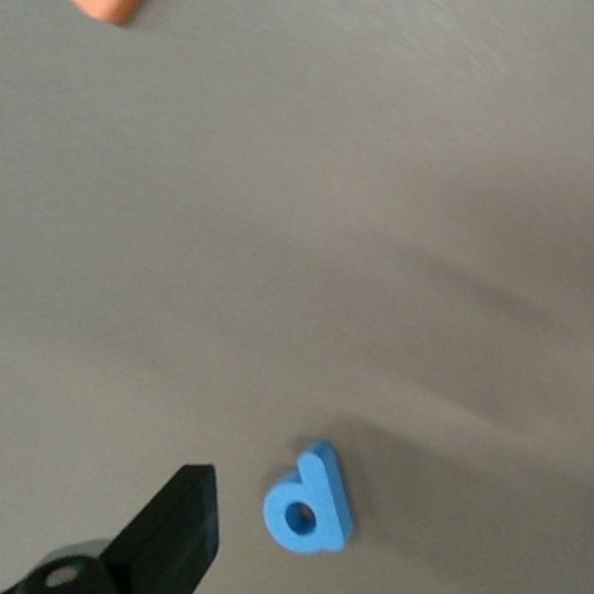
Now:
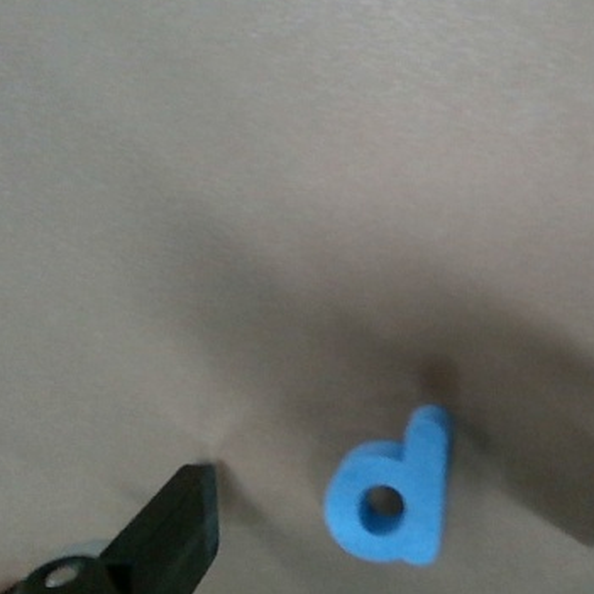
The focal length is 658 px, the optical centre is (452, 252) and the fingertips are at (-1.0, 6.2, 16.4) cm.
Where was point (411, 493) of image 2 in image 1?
[316, 506]
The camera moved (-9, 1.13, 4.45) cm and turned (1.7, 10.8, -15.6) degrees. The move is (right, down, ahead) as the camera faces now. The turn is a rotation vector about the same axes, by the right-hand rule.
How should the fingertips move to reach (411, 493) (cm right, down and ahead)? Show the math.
In image 1: (316, 506)
Lens distortion: small
Without the rotation = (316, 506) rotated by (-1.7, -10.8, 15.6) degrees = (105, 480)
Disparity in x = 105 - 411 = -306 px
Pixels from centre = 105 - 452 = -347 px
Depth = (focal length · move right - pixels from centre · move ahead) / disparity = (658 · (-9) - (-347) · 4.45) / (-306) = (-5922 - (-1544.15)) / (-306) = -4377.85 / (-306) = 14.3 cm
Right of the camera = (x - centre x) · depth / focal length = (411 - 452) · 14.3 / 658 = -0.9 cm
Down from the camera = (y - centre y) · depth / focal length = (493 - 252) · 14.3 / 658 = 5.2 cm
From the fingertips = (right, down, depth) - fingertips = (-0.9, 5.2, 14.3) - (-1.0, 6.2, 16.4) = (0.1, -1.0, -2.1) cm
If I closed now, would that point be between the fingertips? maybe
